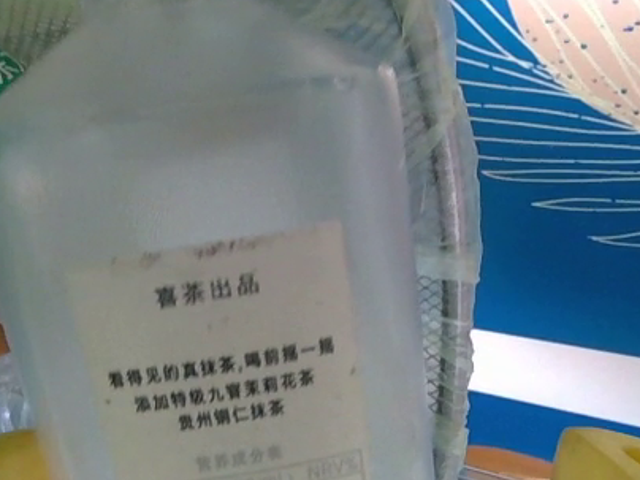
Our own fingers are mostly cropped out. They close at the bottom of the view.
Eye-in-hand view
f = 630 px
fingertip aim correction toward the bottle at (186, 182):
1 cm left; 5 cm up.
